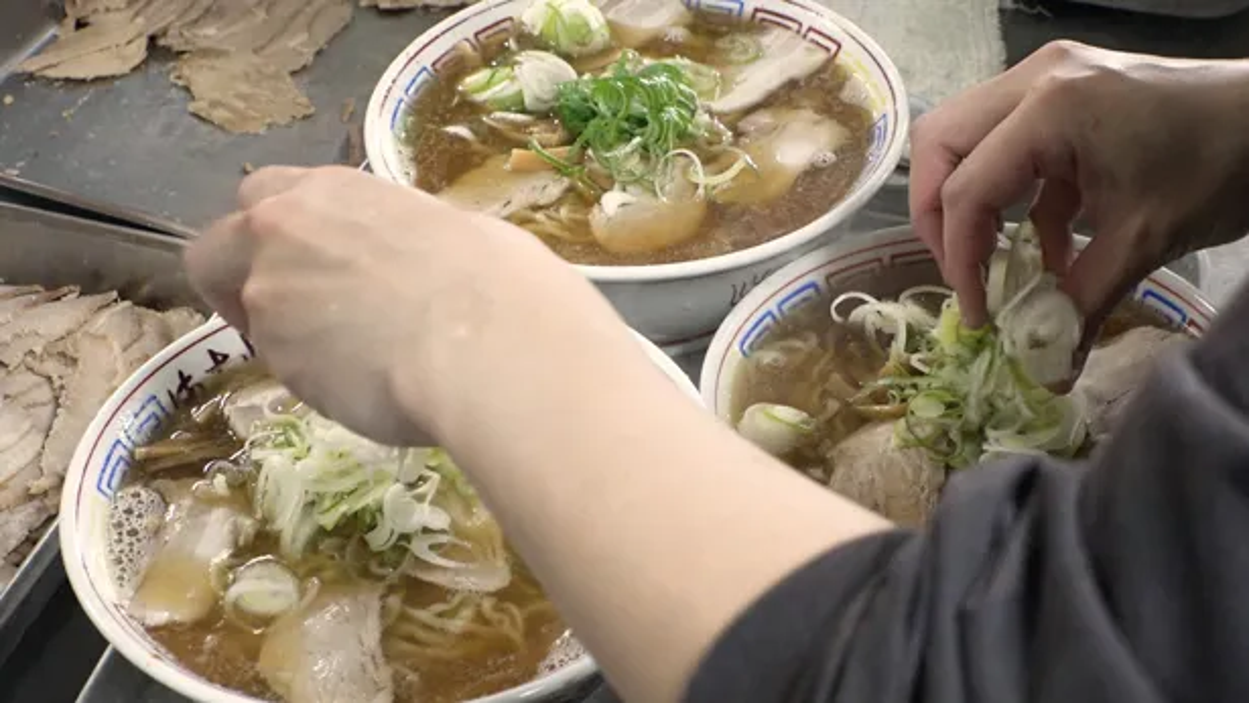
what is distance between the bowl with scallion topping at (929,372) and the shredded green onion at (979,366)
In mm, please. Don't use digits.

Twenty-eight millimetres.

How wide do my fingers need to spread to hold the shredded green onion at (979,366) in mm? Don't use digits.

One hundred five millimetres.

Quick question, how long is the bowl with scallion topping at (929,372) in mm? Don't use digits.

Two hundred five millimetres.

